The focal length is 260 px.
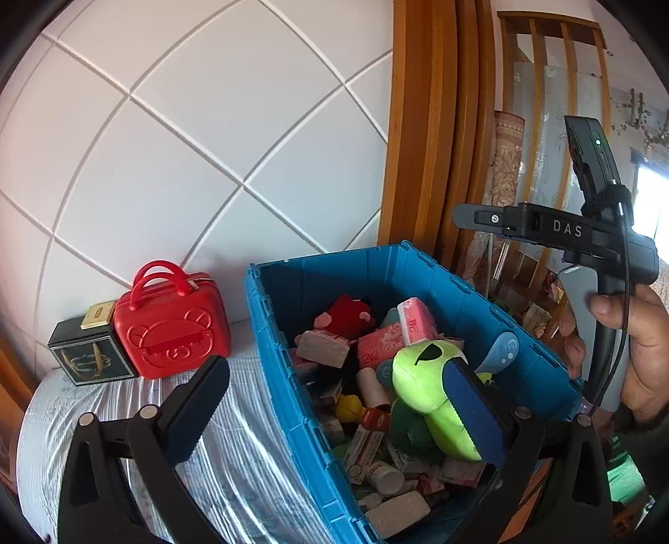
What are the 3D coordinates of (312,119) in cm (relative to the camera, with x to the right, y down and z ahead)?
(-6.0, -45.6, 61.1)

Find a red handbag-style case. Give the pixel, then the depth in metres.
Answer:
(172, 327), 0.511 metres

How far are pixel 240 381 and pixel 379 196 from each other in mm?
735

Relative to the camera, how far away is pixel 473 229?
0.154 m

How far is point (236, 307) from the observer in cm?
78.6

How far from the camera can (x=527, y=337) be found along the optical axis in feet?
1.142

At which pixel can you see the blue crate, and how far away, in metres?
(276, 360), 0.319 metres

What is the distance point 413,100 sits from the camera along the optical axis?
59.7cm

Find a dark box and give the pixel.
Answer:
(90, 354)

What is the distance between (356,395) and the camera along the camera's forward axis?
18.18 inches

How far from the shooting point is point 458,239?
0.971 m

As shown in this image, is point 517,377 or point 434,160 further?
point 434,160

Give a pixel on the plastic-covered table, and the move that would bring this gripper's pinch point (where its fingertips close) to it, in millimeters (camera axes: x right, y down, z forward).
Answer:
(234, 452), offset (-213, 330, 305)

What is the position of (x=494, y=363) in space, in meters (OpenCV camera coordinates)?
(0.279, 0.140, 0.367)

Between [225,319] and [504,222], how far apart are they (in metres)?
0.639

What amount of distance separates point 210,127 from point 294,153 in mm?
247

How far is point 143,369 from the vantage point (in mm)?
506

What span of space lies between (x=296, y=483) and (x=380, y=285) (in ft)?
1.738

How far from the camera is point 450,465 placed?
0.935 ft

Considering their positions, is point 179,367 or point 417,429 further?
point 179,367

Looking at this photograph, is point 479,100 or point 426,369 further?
point 479,100
